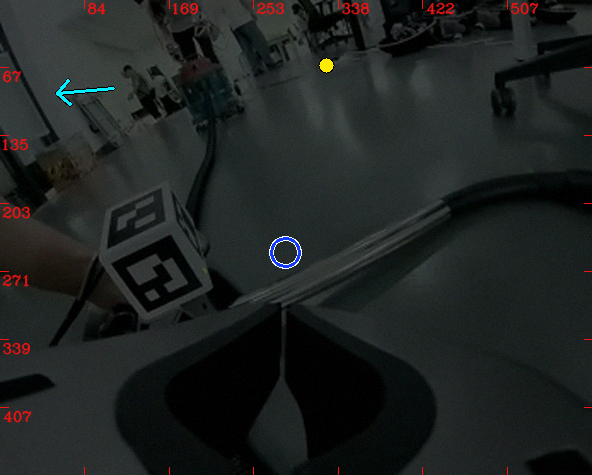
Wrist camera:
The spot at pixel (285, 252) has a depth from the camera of forty-four centimetres.
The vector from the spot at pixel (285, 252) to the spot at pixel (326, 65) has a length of two hundred five centimetres.
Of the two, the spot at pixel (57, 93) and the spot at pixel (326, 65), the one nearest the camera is the spot at pixel (326, 65).
